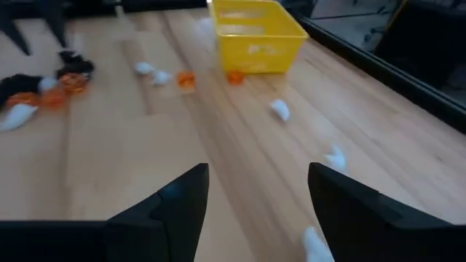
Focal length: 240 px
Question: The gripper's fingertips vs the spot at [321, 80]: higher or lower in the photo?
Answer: lower

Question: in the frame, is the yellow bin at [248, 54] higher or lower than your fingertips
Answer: higher

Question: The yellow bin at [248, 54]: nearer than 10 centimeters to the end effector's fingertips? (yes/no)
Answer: no

